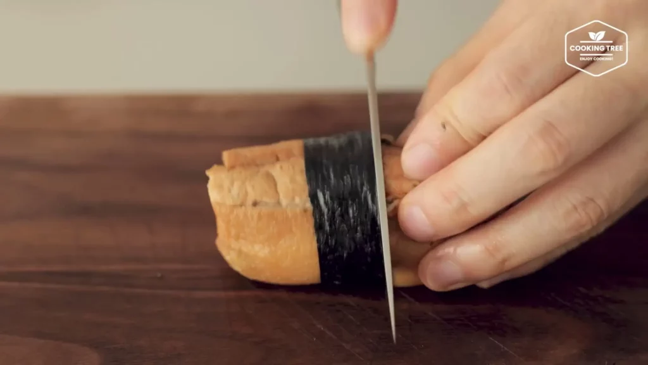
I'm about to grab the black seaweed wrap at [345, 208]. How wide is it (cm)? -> Looks like 3.0 cm.
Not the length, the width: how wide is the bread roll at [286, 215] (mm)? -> Roughly 67 mm.
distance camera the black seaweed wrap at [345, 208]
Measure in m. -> That's 0.444 m.
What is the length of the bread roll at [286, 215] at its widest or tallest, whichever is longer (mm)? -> Somewhere around 105 mm.
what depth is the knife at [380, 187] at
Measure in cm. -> I'd estimate 42.7 cm.
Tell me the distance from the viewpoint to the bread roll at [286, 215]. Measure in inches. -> About 17.6 in.
